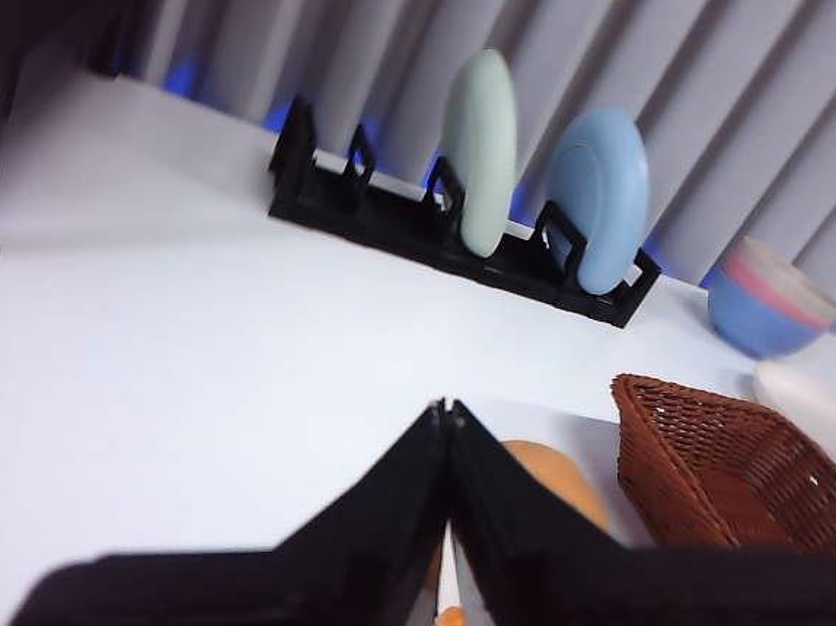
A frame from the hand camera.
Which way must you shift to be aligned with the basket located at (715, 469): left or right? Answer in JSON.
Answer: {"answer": "right"}
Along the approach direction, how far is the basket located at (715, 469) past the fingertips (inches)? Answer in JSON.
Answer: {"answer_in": 12.4}
